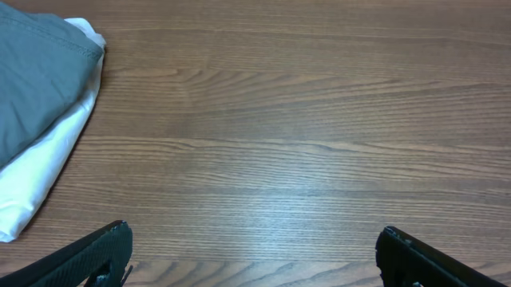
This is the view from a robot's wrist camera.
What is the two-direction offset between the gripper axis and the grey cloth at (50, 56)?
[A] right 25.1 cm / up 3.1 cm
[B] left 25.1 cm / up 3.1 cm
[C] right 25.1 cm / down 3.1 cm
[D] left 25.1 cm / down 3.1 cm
[B] left 25.1 cm / up 3.1 cm
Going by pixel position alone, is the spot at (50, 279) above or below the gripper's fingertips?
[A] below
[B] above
[A] below
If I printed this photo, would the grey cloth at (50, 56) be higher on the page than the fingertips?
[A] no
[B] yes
[B] yes
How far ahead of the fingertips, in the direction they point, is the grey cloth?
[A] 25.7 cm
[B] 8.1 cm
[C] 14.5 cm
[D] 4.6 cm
[A] 25.7 cm
